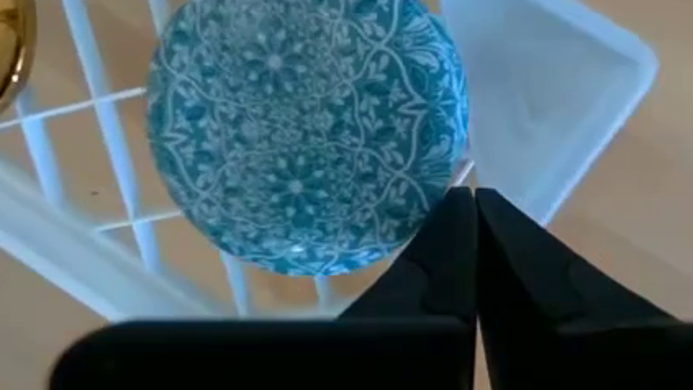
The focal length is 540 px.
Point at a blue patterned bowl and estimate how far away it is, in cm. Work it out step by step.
Location: (307, 123)
Edge pixels: (158, 48), (450, 178)
Size in the image = sqrt((450 - 158)^2 + (178 - 48)^2) = 320 px
Actual size ≈ 6.2 cm
Distance = focal length * actual size / size in the image = 540 * 6.2 / 320 = 10.5 cm
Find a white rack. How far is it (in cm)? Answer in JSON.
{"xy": [557, 68], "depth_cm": 12.7}
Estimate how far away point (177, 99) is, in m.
0.104
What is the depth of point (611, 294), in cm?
6.5
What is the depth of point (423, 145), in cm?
10.0
